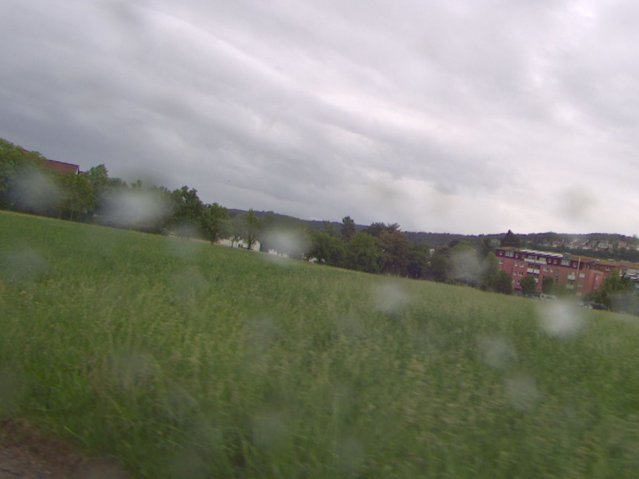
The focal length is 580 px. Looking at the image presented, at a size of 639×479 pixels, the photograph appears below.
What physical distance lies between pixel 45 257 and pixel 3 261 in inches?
66.0

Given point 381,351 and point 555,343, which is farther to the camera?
point 555,343

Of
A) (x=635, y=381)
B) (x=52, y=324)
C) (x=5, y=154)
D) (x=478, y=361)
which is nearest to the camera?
(x=635, y=381)

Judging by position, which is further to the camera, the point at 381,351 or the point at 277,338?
the point at 277,338

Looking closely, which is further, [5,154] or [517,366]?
[5,154]

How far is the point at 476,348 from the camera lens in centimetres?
795

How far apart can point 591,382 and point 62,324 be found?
5780mm

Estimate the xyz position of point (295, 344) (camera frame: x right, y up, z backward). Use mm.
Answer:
(-255, -1228, -7144)

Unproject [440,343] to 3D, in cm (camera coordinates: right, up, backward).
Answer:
(185, -151, -852)

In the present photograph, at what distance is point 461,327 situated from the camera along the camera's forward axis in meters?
9.99

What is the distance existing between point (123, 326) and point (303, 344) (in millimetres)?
1979

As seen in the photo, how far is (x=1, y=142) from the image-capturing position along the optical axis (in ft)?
287

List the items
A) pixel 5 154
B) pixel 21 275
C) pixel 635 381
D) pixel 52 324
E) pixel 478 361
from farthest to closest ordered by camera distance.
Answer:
pixel 5 154, pixel 21 275, pixel 478 361, pixel 52 324, pixel 635 381

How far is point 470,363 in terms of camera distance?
7052 mm

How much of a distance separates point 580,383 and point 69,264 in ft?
29.5

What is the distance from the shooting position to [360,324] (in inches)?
315

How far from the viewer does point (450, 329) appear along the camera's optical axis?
32.5 ft

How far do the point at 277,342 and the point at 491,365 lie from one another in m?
2.60

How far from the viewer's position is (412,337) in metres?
7.60

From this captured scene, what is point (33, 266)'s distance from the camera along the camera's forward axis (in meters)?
11.4

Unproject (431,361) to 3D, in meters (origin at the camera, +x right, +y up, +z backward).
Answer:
(1.42, -1.48, -7.11)

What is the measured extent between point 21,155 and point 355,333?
91.1 meters

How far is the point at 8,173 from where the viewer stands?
8578cm
